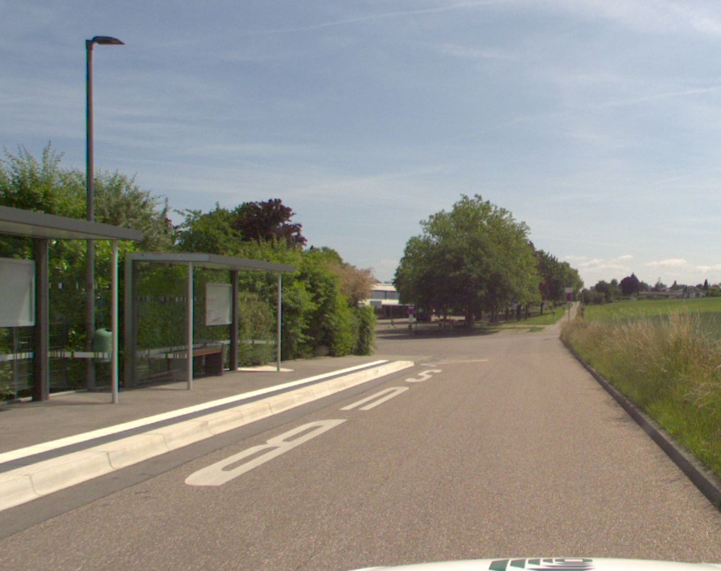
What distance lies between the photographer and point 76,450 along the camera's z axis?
7568mm

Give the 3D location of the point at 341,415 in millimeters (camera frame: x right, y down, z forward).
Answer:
(-203, 2083, 10659)

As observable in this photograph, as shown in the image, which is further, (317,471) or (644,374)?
(644,374)

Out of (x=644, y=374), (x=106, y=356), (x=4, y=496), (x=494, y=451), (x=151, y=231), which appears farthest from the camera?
(x=151, y=231)

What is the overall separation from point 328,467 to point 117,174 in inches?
426

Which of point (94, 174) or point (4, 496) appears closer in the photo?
point (4, 496)

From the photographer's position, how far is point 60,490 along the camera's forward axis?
660cm

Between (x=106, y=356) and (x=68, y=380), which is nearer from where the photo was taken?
(x=106, y=356)

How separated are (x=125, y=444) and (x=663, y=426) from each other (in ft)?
20.5

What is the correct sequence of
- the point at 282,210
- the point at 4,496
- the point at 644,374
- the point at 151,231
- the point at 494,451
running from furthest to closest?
the point at 282,210 > the point at 151,231 > the point at 644,374 > the point at 494,451 > the point at 4,496

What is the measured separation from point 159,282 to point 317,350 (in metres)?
10.2

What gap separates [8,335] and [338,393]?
5537 mm

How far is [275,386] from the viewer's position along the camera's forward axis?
13.5 m

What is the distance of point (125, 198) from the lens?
47.9ft

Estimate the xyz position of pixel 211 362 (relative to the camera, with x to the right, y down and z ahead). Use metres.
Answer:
(-3.12, 1.75, 15.78)

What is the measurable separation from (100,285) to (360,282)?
18.4 metres

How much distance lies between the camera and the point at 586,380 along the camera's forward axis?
14572mm

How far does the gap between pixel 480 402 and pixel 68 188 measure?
8.89 metres

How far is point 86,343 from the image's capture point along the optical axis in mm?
12646

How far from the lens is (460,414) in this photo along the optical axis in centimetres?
1014

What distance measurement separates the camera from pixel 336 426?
954cm

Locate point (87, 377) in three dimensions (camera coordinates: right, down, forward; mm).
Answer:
(-4471, 1606, 12646)

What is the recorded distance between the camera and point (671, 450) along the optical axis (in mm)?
6252
